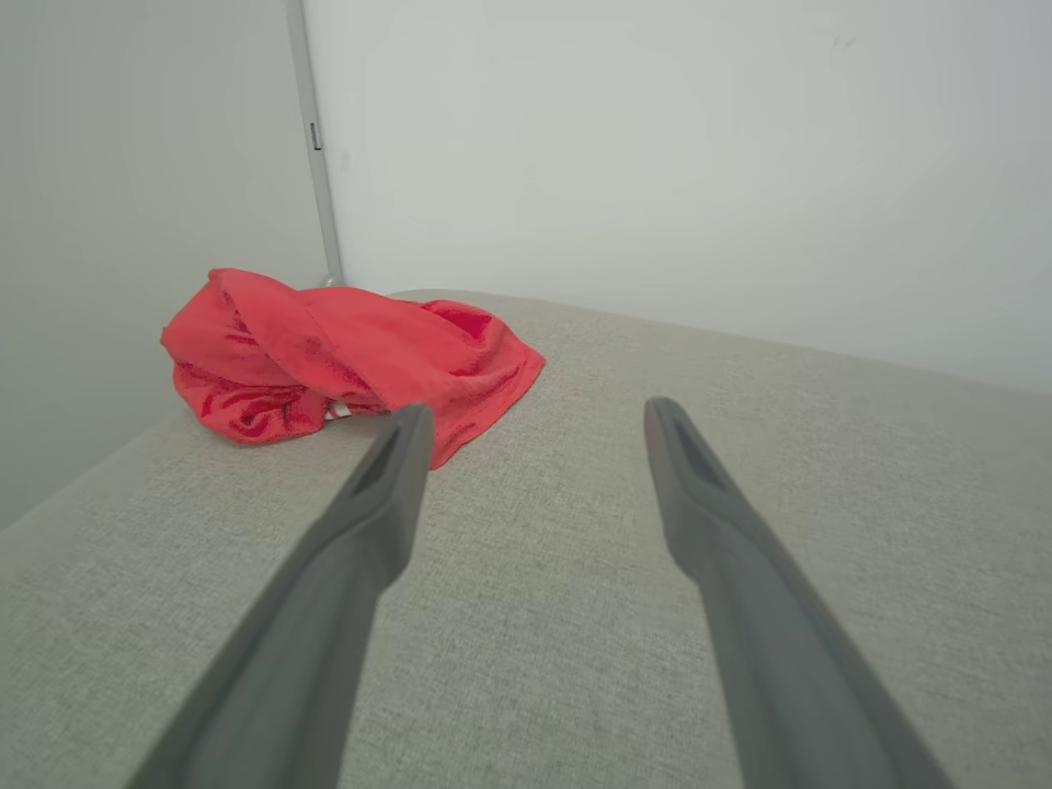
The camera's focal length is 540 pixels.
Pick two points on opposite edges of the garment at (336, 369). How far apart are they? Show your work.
Actual span ≈ 22.9 cm
Edges: (162, 344), (519, 397)
Span in pixels = √((519 − 162)² + (397 − 344)²) = 361 px
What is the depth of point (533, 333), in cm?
46.7
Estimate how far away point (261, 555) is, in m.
0.249
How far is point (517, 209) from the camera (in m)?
0.735
